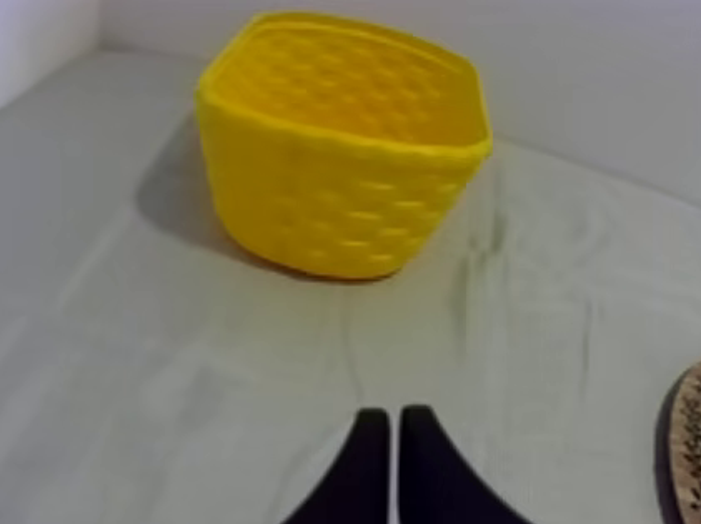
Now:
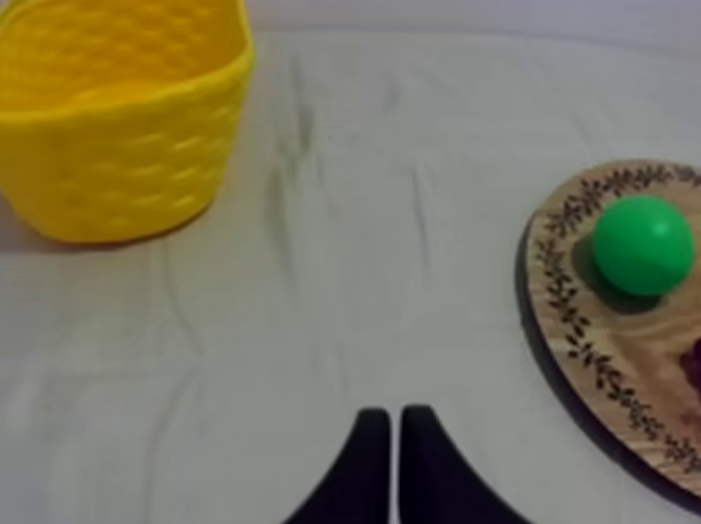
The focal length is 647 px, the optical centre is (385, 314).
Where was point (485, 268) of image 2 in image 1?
[633, 409]
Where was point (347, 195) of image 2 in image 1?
[525, 305]
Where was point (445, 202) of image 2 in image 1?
[610, 339]
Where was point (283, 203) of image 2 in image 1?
[466, 293]
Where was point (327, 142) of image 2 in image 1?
[515, 251]
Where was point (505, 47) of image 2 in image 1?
[685, 215]
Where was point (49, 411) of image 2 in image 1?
[196, 399]
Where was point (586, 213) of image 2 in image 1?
out of view
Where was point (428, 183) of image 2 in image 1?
[598, 318]
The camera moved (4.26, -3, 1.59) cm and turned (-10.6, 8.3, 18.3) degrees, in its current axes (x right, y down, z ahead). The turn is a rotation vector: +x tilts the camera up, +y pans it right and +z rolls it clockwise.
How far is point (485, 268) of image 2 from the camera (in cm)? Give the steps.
Same point in image 1: (633, 409)
Lens distortion: too large to triangulate
Estimated depth ≈ 42.2 cm
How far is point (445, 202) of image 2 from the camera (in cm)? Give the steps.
Same point in image 1: (610, 339)
Lens distortion: too large to triangulate
Estimated depth ≈ 46.4 cm
